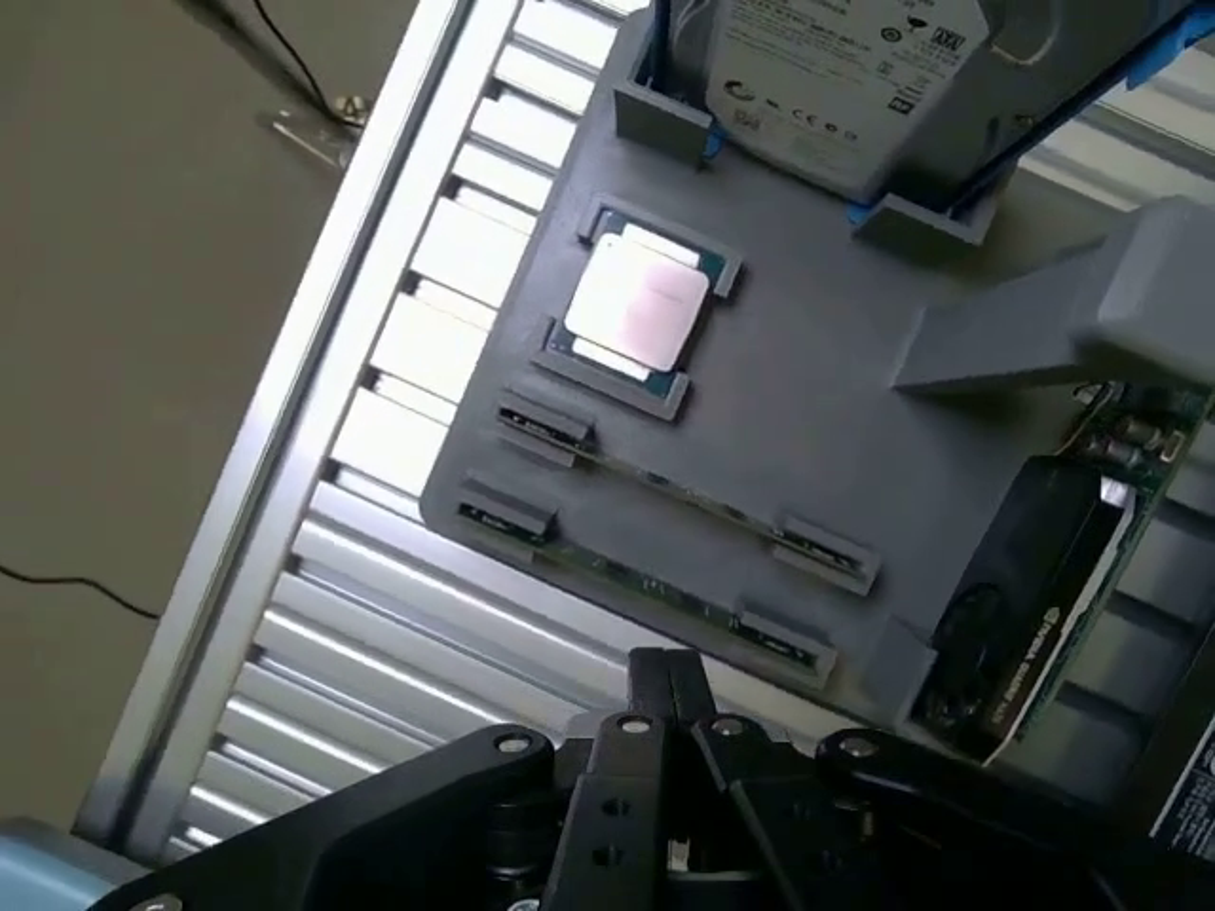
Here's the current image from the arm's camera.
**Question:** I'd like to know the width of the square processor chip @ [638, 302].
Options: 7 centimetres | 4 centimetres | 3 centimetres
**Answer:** 4 centimetres

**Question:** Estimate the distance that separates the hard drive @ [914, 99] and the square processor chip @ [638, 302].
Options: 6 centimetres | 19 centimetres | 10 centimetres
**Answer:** 10 centimetres

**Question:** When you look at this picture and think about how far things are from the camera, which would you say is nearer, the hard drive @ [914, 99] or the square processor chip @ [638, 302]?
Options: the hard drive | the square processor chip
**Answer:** the hard drive

